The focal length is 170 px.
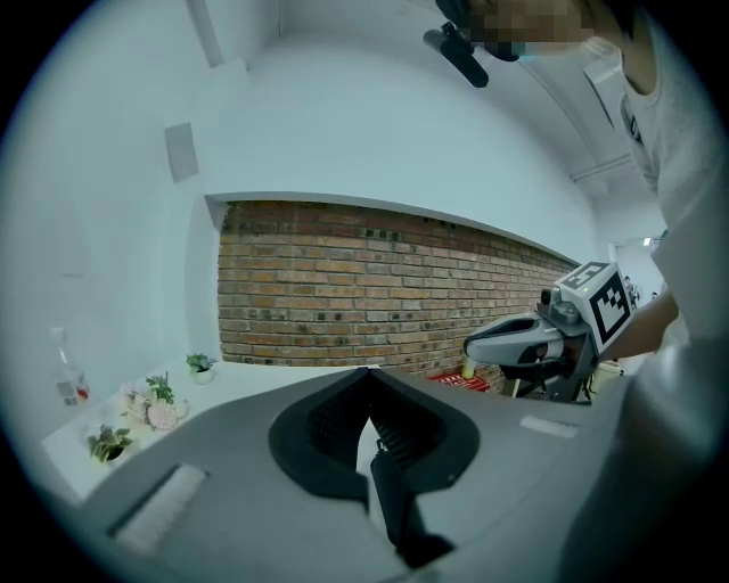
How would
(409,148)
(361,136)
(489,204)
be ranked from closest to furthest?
(361,136) → (409,148) → (489,204)

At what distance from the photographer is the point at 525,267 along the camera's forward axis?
1.13 metres

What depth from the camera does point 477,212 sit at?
815mm

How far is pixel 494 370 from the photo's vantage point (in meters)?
1.05

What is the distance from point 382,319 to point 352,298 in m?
0.18

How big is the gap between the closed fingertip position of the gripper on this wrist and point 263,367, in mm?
604

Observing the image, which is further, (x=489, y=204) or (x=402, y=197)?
(x=489, y=204)

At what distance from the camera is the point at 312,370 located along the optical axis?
54.6 cm

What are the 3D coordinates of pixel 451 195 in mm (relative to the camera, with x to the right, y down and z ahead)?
(430, -466, 769)

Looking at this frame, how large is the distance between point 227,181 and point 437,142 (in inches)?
41.70

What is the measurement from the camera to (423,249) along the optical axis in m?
0.89

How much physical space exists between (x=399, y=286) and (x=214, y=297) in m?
0.90

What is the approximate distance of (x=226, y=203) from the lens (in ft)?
2.08

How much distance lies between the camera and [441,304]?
3.011 feet

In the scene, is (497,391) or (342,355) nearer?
(342,355)

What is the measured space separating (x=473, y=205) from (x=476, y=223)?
0.10 metres

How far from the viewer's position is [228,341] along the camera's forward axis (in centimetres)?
66.5

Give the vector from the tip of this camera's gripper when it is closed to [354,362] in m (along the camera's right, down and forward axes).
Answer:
(-0.072, 0.329, 0.697)

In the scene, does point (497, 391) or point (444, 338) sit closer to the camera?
point (444, 338)

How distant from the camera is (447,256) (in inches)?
36.37

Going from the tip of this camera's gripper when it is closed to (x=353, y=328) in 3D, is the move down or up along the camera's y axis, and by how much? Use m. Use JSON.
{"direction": "down", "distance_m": 0.151}

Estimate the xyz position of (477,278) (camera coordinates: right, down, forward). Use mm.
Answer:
(702, -48, 984)

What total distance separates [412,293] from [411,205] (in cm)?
43.2

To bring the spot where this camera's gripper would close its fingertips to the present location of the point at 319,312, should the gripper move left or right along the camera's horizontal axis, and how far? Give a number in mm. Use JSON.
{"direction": "left", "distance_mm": 230}

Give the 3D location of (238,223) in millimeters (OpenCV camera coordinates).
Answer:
(-608, -293, 670)

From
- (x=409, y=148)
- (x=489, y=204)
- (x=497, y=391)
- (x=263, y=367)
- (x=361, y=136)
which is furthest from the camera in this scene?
(x=497, y=391)

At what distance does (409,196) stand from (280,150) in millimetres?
596
